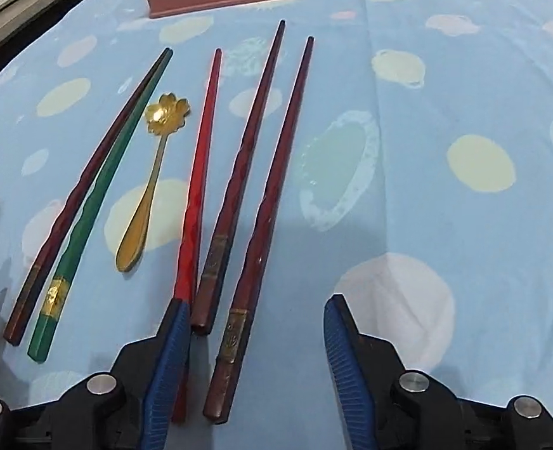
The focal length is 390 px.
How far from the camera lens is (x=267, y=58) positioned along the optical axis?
24.6 cm

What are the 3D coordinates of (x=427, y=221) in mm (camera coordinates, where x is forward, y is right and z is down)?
(149, 60, -1)

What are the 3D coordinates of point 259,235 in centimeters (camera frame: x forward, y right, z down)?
(15.8, -0.7, 0.4)

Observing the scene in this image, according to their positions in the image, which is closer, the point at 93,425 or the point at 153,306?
the point at 93,425

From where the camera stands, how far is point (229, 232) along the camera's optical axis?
16.0 centimetres

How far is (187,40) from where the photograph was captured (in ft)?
0.933

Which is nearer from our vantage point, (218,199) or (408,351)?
(408,351)

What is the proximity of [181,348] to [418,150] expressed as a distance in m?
0.134

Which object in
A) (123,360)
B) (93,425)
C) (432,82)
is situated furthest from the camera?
(432,82)

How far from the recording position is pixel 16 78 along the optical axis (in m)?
0.329

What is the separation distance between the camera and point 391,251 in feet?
0.475

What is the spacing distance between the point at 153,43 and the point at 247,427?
0.983 ft

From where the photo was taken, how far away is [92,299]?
153 mm

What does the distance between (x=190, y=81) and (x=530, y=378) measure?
0.248 m

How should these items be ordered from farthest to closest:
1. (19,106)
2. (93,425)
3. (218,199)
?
(19,106) > (218,199) > (93,425)

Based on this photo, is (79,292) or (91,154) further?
(91,154)

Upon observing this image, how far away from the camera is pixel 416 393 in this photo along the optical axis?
75mm

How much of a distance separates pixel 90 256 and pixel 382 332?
0.428 ft

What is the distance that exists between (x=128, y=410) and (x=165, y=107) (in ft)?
0.589

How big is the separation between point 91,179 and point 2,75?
0.301 m

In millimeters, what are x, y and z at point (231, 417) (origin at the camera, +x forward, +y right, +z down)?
(116, -14, 63)

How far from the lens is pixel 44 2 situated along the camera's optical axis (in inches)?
17.62

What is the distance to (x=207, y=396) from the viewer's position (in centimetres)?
11.8
